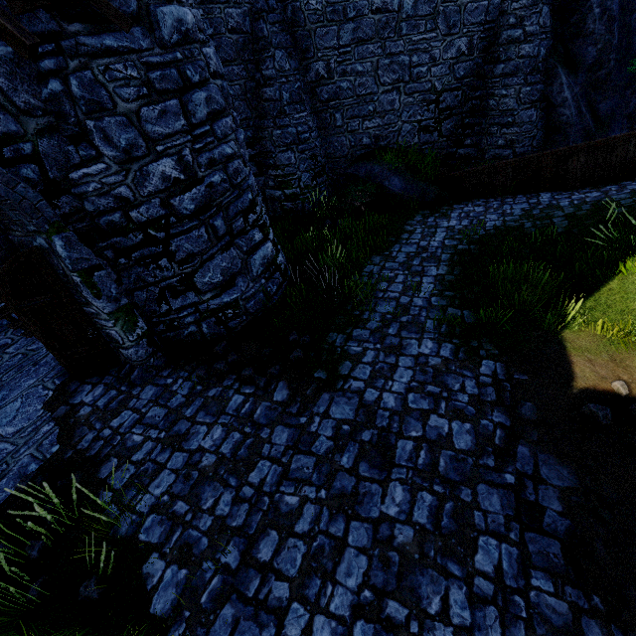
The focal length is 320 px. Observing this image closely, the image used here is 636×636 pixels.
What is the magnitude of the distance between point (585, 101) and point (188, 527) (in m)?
16.3

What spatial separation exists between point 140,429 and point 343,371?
346 centimetres

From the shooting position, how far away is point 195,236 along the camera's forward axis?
19.1 ft

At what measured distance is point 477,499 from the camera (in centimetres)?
366

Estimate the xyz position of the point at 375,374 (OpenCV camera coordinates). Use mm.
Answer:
(960, 944, 5344)

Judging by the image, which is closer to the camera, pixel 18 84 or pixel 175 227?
pixel 18 84

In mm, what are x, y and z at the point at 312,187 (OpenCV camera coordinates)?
(-198, -4729, 11508)

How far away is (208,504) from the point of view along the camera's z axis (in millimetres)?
4121

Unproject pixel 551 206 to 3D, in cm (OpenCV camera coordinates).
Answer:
(655, -314, 894)

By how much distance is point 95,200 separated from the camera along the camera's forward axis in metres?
4.82

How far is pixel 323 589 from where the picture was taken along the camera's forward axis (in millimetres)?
3236

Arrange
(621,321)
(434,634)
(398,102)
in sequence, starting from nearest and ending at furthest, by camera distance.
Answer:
(434,634) < (621,321) < (398,102)

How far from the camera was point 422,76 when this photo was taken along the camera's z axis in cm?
1127

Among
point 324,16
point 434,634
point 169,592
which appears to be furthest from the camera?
point 324,16

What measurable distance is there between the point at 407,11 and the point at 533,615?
14496 mm

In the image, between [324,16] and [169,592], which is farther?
[324,16]

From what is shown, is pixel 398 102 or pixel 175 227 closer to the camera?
pixel 175 227

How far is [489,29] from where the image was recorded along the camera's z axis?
10.7 meters

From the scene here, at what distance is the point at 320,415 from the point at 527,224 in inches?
303

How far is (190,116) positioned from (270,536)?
6.31m

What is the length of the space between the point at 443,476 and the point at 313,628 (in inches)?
81.6

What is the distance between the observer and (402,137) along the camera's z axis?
12.4 m

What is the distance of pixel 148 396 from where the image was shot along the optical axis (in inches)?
226
